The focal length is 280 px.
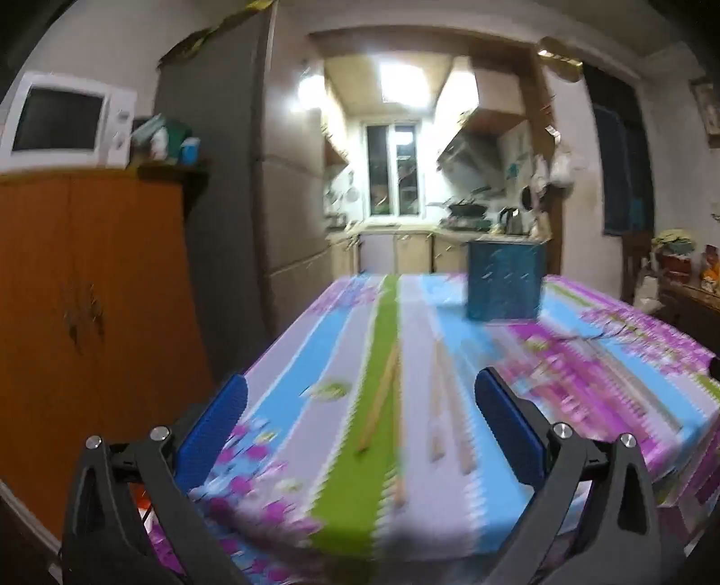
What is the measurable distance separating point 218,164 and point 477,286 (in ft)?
2.734

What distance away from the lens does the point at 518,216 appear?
5.207 ft

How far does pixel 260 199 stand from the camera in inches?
30.46

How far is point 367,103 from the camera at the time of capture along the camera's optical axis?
99.88 inches

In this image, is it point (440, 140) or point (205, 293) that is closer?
point (205, 293)

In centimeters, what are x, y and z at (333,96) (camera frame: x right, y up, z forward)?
(-27.5, 199.7, 220.0)

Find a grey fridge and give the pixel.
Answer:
[225, 203]

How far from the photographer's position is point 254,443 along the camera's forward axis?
218mm

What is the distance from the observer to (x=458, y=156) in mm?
2204

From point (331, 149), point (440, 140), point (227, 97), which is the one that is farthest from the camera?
point (440, 140)

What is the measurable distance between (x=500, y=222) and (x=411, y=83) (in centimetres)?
165.7

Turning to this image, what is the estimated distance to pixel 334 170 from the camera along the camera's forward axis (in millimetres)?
3303

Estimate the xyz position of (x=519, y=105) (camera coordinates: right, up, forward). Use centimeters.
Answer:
(104.5, 127.3, 126.2)

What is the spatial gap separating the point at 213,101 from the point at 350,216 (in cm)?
281.9

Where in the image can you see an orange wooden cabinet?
(89,315)

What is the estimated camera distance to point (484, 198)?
228.7 centimetres

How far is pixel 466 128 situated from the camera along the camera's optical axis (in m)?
1.684

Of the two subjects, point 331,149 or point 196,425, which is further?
point 331,149

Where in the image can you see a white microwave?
[62, 121]

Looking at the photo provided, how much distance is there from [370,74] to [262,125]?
190.1 centimetres
